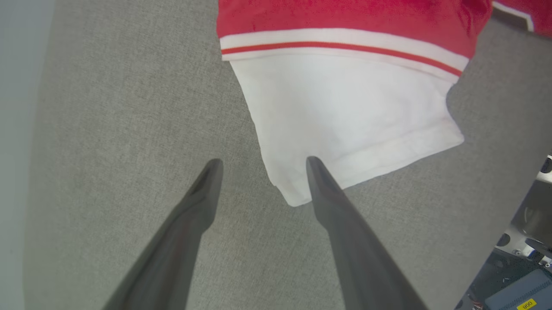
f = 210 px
Quick one: depth of the white sleeve located at [345, 108]?
6.0 inches.
Need depth of the point at [421, 141] from the camera.
6.1 inches.
How far away does the point at [208, 271] sit from the point where this was shot?
7.5 inches.
which one is more distant the point at [170, 265] or the point at [246, 221]
The point at [246, 221].
What's the depth of the point at [234, 243] in this frame?
7.2 inches.
What distance separates the point at [270, 150] from the camera?
6.7 inches.
